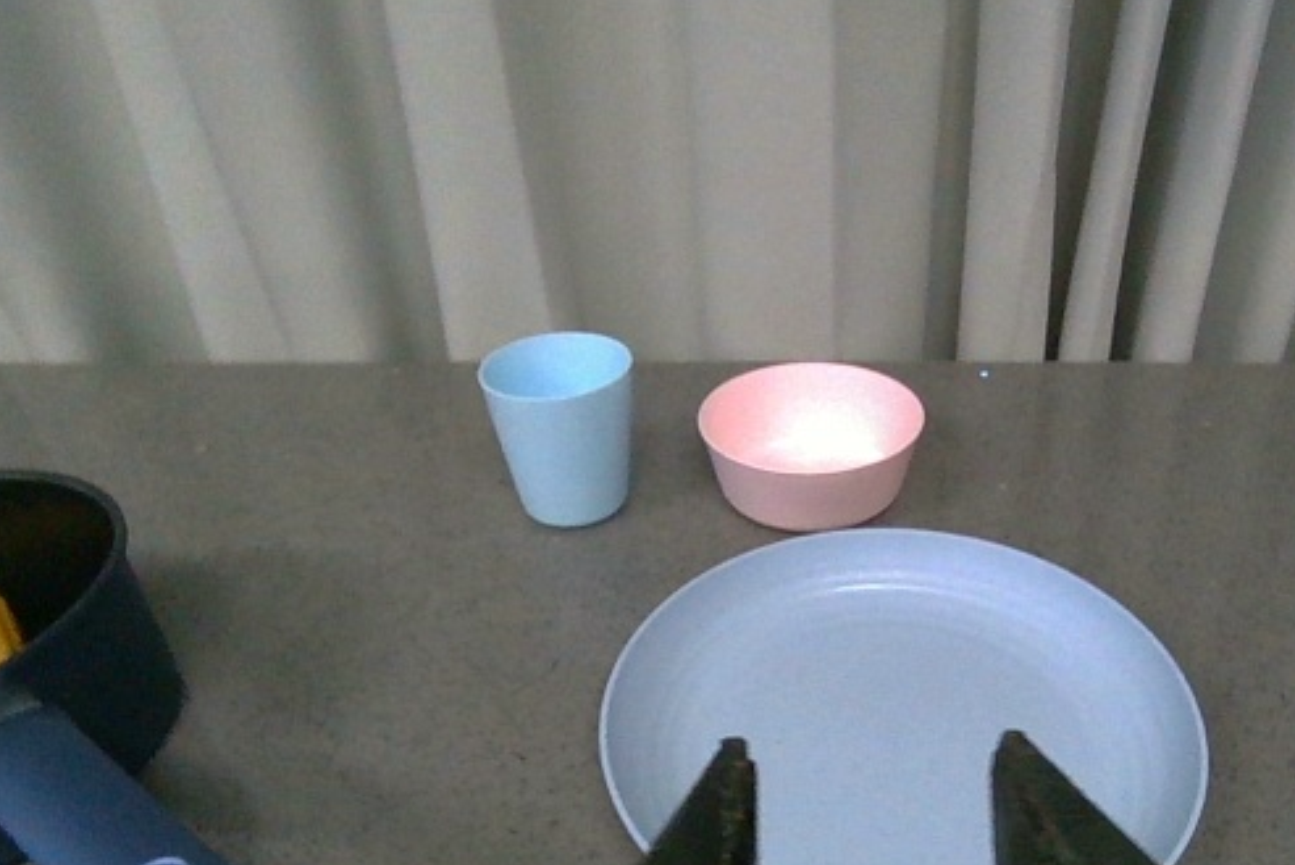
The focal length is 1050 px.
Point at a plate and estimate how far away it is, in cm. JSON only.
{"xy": [870, 658], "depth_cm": 44.3}
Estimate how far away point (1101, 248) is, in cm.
65.4
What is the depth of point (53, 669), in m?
0.355
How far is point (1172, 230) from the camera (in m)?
0.648
